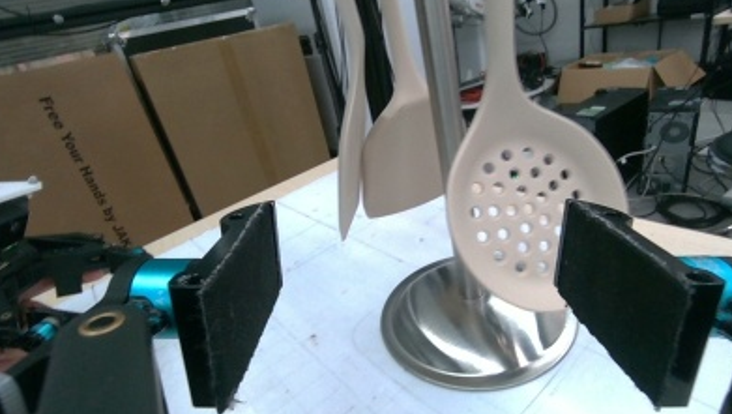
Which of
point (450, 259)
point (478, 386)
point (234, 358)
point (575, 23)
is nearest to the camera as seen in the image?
point (234, 358)

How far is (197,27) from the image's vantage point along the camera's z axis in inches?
80.47

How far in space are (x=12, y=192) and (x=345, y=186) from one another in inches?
9.64

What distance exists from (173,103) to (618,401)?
1986mm

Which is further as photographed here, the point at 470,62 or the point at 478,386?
the point at 470,62

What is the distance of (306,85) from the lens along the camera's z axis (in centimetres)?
216.1

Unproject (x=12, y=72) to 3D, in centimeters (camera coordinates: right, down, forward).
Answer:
(-131.0, -49.9, 153.9)

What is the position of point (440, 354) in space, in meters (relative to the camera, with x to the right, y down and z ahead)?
(0.052, 0.102, 0.278)

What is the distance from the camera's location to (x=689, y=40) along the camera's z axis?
2.318m

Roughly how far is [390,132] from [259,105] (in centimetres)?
188.6

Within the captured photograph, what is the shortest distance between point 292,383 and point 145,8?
3.811 feet

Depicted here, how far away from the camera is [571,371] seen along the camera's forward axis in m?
0.249

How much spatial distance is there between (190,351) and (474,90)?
305.4cm

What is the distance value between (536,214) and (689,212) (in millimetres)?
1556

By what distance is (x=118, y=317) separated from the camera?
62mm

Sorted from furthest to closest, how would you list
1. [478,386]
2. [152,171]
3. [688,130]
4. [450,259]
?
[152,171] > [688,130] > [450,259] > [478,386]

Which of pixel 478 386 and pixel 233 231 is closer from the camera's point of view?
pixel 233 231

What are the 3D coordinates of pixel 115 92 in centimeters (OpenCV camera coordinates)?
(-104.7, -47.7, 172.0)

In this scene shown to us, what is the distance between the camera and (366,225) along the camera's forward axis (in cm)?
48.4

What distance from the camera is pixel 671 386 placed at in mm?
68

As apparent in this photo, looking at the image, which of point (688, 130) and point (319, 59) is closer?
point (688, 130)

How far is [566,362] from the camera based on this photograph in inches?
10.05

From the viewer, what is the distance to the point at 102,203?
5.843 ft
